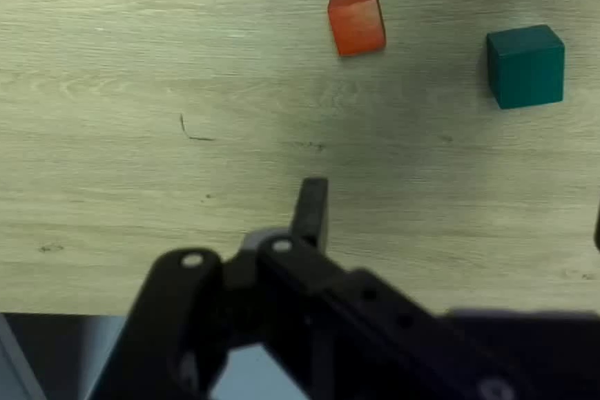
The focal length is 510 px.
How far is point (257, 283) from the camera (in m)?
0.113
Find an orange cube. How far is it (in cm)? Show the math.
Location: (357, 23)
Edge pixels: (331, 28), (382, 17)
Apparent size = sqrt((382 - 331)^2 + (28 - 17)^2) = 52 px
Physical size ≈ 4.2 cm
Distance from the camera = focal length * physical size / apparent size = 510 * 4.2 / 52 = 41.2 cm
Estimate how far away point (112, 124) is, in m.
0.479
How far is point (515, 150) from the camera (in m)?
0.489
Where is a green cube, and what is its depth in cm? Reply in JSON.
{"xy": [527, 69], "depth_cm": 38.9}
